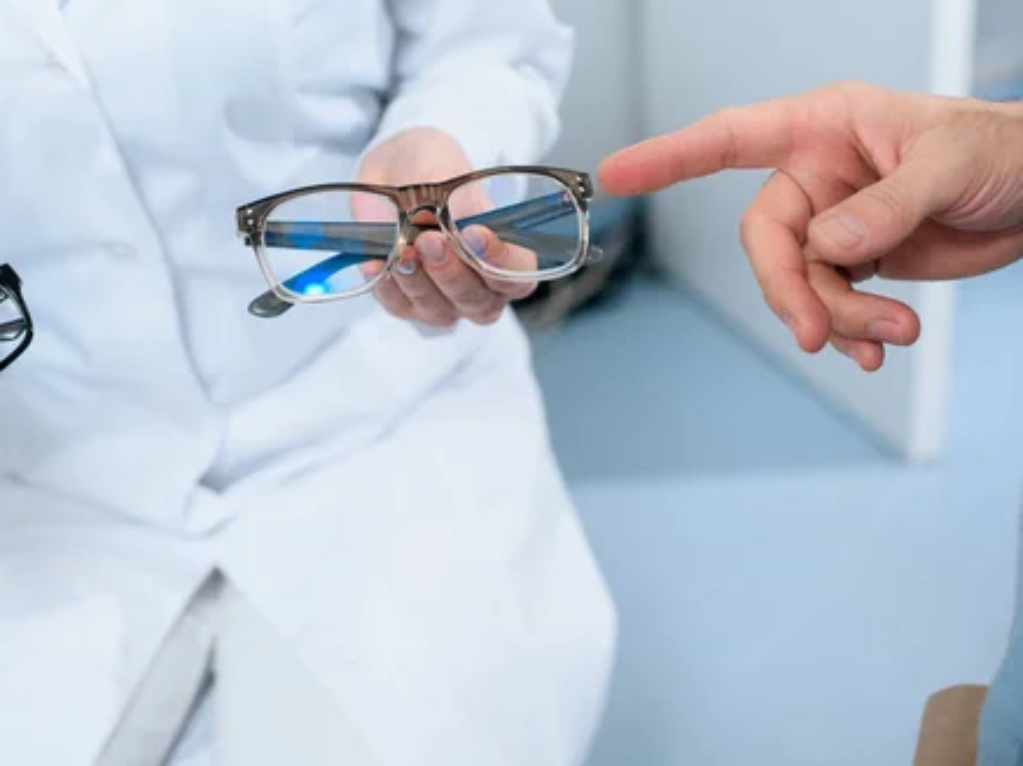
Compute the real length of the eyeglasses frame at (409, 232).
133 mm.
